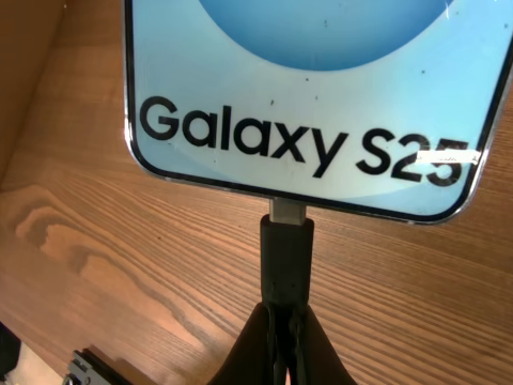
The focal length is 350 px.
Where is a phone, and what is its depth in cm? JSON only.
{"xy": [314, 102], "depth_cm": 6.9}
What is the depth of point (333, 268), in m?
0.348
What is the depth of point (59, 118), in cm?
64.0
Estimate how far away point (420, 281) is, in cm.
31.0
